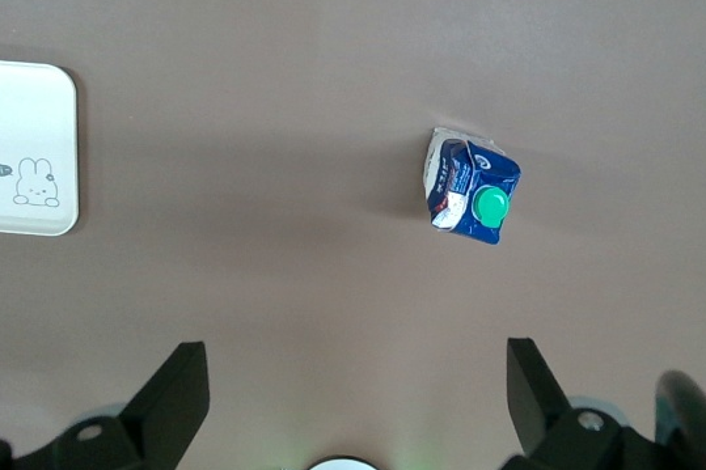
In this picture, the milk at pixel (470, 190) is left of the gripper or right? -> right
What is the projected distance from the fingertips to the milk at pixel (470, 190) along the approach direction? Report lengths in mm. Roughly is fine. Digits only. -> 279
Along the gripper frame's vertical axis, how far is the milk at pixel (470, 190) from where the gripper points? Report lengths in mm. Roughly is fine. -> 4 up
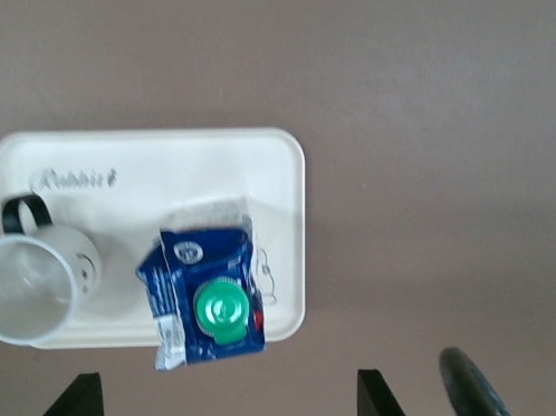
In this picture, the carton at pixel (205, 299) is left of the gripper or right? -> left
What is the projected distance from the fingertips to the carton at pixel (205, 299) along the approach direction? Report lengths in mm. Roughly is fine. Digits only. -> 90
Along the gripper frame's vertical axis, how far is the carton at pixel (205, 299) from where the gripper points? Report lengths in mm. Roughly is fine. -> 3 up
